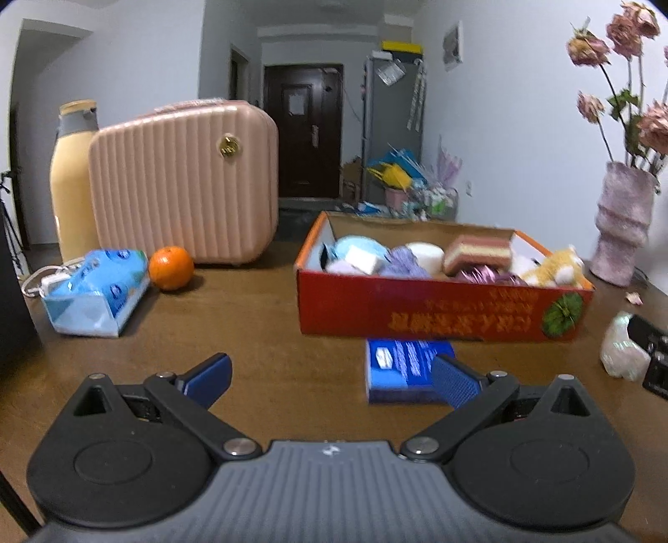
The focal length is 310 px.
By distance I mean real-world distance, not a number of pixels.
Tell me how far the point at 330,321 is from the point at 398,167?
2.456 metres

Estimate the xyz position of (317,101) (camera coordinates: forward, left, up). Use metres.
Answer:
(4.077, 0.219, 2.621)

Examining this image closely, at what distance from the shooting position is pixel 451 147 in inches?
77.45

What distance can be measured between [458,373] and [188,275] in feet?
1.204

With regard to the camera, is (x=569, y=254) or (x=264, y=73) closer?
(x=569, y=254)

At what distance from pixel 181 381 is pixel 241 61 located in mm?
4240

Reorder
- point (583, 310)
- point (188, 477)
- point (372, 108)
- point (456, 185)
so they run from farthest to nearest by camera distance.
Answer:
point (372, 108)
point (456, 185)
point (583, 310)
point (188, 477)

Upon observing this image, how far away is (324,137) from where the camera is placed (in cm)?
432.2

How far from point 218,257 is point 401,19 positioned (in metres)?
3.802

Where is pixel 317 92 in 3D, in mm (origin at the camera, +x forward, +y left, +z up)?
(4021, 225, 2742)

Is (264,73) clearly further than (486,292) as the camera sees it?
Yes

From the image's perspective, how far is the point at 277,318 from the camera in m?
0.337

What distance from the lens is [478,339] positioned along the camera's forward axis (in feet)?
0.981

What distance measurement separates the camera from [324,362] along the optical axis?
0.896 feet

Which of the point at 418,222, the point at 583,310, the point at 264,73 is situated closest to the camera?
the point at 583,310

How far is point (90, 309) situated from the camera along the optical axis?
260 millimetres

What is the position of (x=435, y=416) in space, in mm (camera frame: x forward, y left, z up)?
(213, -78, -104)

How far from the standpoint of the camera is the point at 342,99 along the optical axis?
13.332ft

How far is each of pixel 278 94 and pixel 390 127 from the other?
90.95 inches

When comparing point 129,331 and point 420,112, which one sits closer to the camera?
point 129,331

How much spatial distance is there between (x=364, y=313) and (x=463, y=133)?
194.1cm

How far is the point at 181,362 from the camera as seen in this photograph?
26.0 centimetres

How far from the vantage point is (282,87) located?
13.043 feet
